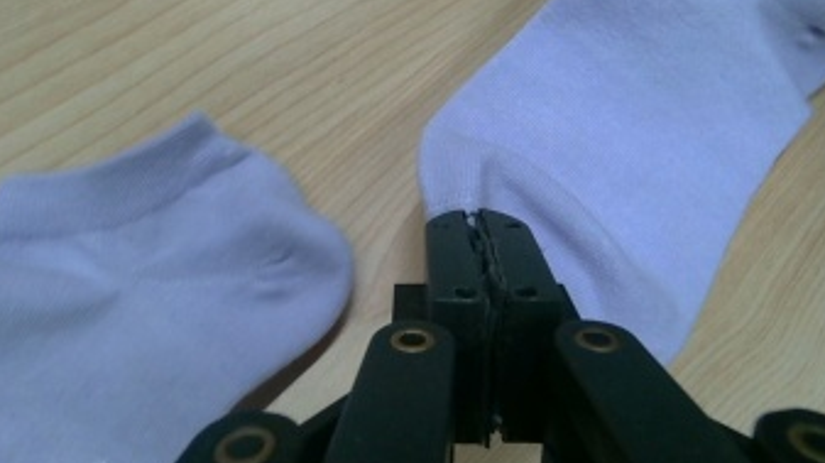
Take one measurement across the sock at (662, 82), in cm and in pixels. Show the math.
True size ≈ 8.8 cm
Edge pixels: (547, 8), (776, 155)
Apparent size = √((776 − 547)² + (155 − 8)²) = 272 px
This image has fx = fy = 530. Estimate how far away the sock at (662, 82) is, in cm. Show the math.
Distance = focal length × true size ÷ apparent size = 530 × 8.8 ÷ 272 = 17.1 cm
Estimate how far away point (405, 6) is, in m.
0.18
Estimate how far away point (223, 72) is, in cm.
16.7
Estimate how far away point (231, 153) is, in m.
0.15
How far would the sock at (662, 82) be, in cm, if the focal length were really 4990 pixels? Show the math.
Distance = focal length × true size ÷ apparent size = 4990 × 8.8 ÷ 272 = 161.4 cm
